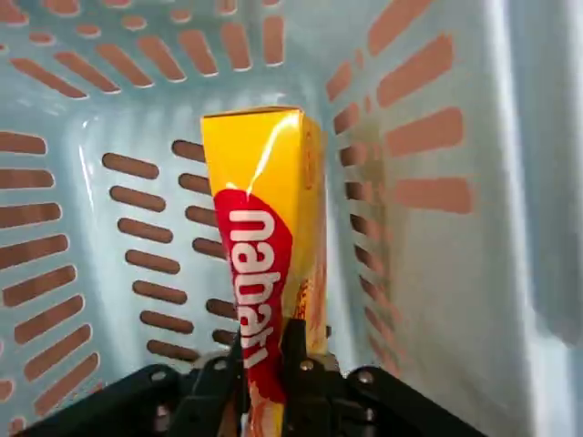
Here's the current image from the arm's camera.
(1) i need the depth for point column 83, row 24
Solution: approximately 5.5 inches
(2) From this vantage point, how far off is the yellow-orange box @ column 265, row 228?
Solution: approximately 4.2 inches
(3) How far does the camera sit from point column 315, row 421?
Solution: approximately 3.0 inches
(4) What distance is point column 48, row 129 from the camera at?
Solution: approximately 8.2 inches
(5) Please tell me the depth of point column 376, row 399 as seen from the camera.
Solution: approximately 3.7 inches
